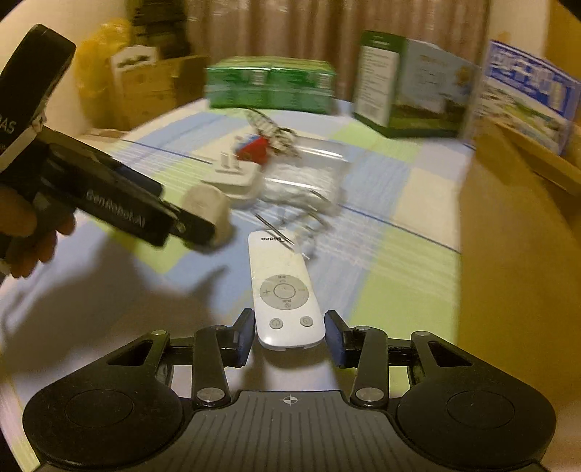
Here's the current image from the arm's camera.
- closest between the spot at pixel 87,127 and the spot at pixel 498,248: spot at pixel 498,248
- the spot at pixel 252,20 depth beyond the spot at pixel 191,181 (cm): 85
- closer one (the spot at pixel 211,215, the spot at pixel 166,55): spot at pixel 211,215
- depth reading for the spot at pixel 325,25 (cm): 100
